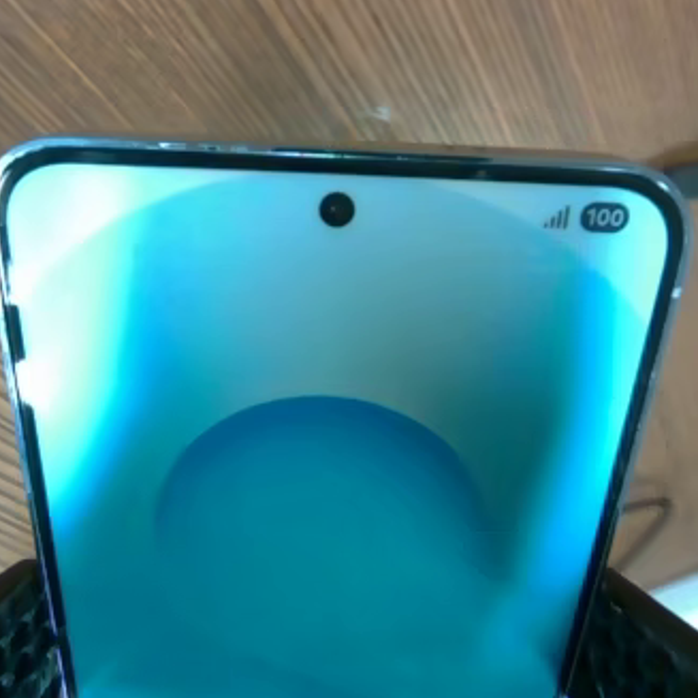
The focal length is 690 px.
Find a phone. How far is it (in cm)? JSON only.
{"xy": [334, 334], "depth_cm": 7.2}
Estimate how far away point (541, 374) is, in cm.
7.3
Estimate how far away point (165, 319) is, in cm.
7.2
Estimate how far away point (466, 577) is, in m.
0.084
